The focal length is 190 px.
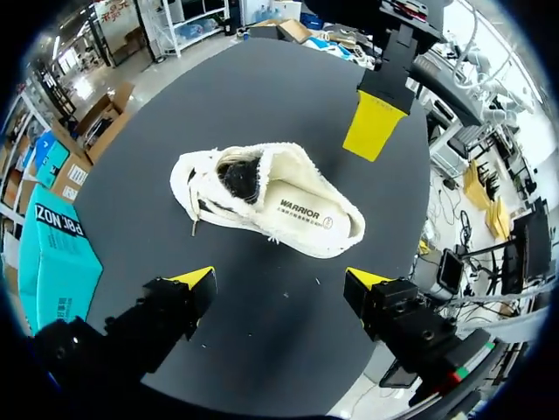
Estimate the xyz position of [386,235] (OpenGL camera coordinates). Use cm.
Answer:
(16.3, -4.7, -25.1)

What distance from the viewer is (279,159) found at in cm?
17.0

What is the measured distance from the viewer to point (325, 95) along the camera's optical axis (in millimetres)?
354

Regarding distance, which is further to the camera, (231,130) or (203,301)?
(231,130)

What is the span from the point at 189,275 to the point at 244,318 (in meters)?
0.157

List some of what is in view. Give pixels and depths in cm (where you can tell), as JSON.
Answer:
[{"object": "dark table", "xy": [288, 367]}, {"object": "pale insole", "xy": [306, 214], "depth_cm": 22.2}, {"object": "white shoe", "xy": [266, 205]}, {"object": "teal shoebox", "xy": [51, 255]}]

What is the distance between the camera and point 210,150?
0.285m

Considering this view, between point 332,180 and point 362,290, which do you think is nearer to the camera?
point 362,290

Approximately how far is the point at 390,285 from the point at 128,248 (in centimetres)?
33.5

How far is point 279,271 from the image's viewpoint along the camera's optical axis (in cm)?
22.7

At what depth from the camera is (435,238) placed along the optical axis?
1072 mm

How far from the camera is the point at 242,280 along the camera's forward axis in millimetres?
220

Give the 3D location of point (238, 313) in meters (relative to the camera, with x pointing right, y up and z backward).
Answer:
(-0.054, -0.138, -0.204)

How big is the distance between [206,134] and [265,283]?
0.265 metres

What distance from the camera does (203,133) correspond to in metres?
0.297

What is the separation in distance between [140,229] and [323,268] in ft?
0.935

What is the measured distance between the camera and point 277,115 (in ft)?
1.046

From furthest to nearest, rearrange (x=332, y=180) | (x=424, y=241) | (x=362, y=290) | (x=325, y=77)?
(x=424, y=241) > (x=325, y=77) > (x=332, y=180) > (x=362, y=290)
